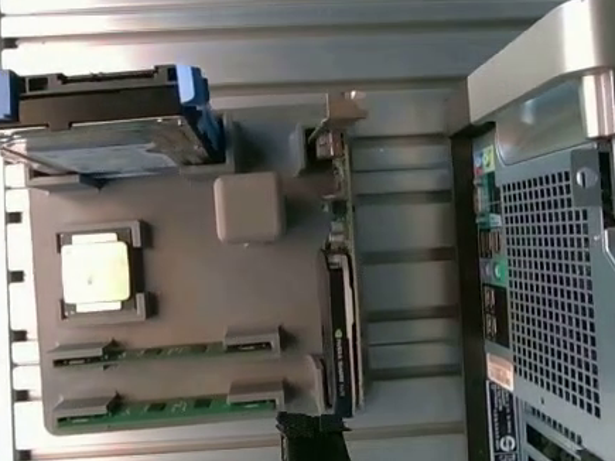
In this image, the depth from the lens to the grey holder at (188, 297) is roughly 36.8 cm.
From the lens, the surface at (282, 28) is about 38.5 cm away.
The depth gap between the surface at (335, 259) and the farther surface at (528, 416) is 5.3 cm.
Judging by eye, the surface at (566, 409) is 27.5 cm from the camera.
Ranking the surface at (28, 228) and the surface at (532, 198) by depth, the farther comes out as the surface at (28, 228).
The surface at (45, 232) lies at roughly 36.3 cm from the camera.
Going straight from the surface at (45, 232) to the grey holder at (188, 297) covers 10.5 cm.
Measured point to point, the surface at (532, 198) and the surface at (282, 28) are 20.5 cm apart.
